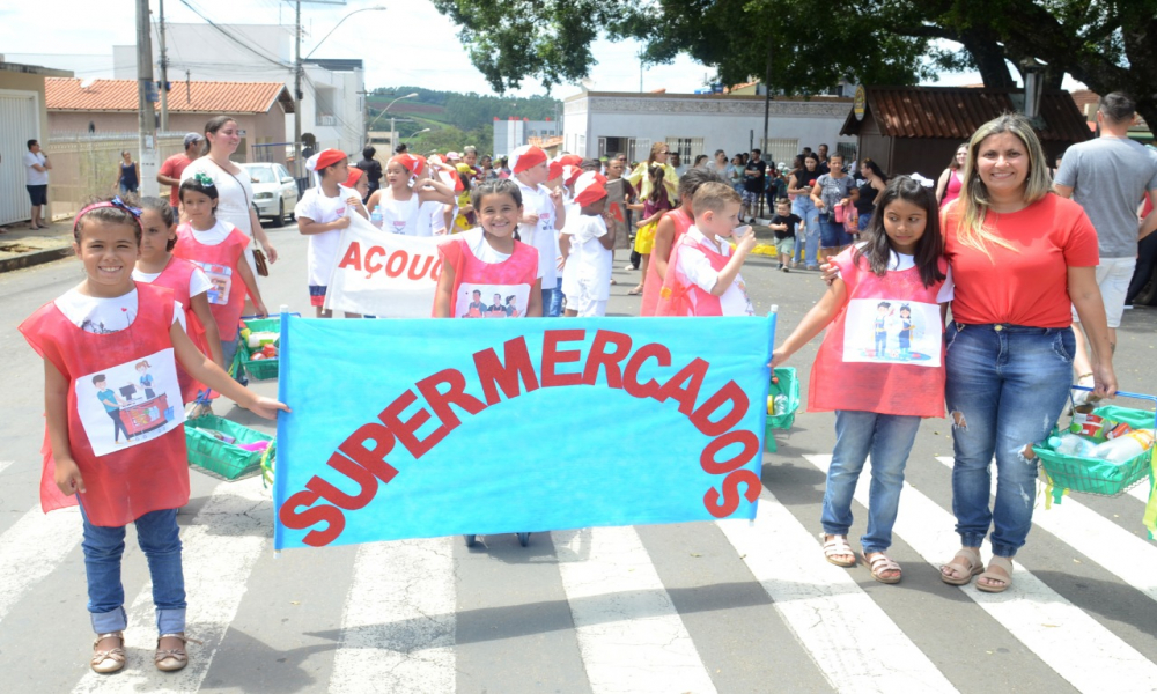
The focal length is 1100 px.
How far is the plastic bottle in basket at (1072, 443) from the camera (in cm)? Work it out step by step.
Endpoints: (1047, 440), (1096, 450)
Physical size ≈ 21.0 cm
Size in pixels = √((1096 − 1047)² + (450 − 440)²) = 50 px
Depth = focal length × physical size ÷ size in pixels = 1100 × 21.0 ÷ 50 = 462.0 cm
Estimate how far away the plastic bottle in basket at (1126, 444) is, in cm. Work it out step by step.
Endpoints: (1093, 455), (1153, 430)
Physical size ≈ 27.0 cm
Size in pixels = √((1153 − 1093)² + (455 − 430)²) = 65 px
Depth = focal length × physical size ÷ size in pixels = 1100 × 27.0 ÷ 65 = 456.9 cm
